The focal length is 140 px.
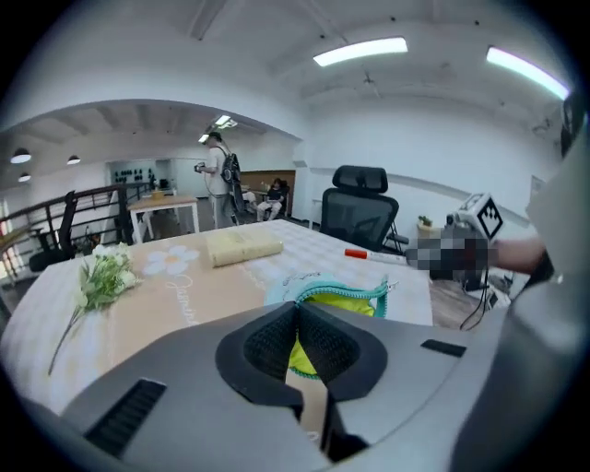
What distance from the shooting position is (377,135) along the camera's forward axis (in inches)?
88.96

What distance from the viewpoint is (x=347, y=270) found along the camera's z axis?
0.404m

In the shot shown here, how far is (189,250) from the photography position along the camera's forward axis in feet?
1.305

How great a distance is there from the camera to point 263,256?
0.430 m

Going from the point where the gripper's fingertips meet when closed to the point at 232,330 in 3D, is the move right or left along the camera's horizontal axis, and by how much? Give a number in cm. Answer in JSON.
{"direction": "left", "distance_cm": 4.2}

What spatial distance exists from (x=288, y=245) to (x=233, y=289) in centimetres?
28.3

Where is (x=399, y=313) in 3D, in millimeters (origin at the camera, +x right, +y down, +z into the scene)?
(235, 177, 243)

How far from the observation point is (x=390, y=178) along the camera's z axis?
237.2 cm

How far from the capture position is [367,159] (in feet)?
8.283

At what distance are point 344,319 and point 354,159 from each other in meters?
3.360

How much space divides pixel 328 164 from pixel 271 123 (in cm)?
157.4

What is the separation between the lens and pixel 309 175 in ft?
11.488

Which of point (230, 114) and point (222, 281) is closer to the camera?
point (222, 281)

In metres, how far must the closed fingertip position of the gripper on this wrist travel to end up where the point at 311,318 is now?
0.022

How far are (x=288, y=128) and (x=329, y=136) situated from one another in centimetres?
99.8

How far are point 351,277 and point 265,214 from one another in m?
3.052

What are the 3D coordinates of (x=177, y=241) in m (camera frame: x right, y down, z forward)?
(-0.440, 0.027, 0.434)

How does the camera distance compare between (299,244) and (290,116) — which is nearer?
(299,244)

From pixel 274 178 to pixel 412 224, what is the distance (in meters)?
3.789

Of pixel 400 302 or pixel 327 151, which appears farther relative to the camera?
pixel 327 151

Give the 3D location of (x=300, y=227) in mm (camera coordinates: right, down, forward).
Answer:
(36, -43, 770)

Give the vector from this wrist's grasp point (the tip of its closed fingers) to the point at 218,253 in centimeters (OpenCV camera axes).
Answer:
(-21.1, -0.3, 23.1)

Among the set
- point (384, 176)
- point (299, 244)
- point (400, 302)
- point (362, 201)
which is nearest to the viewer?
point (400, 302)

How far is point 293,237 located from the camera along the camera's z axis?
616 mm

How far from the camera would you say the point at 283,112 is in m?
2.521

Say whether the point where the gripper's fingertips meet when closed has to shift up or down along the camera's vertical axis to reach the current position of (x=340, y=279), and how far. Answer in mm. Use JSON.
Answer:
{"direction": "down", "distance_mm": 68}

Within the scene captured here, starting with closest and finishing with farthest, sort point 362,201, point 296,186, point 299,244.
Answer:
point 299,244 → point 362,201 → point 296,186
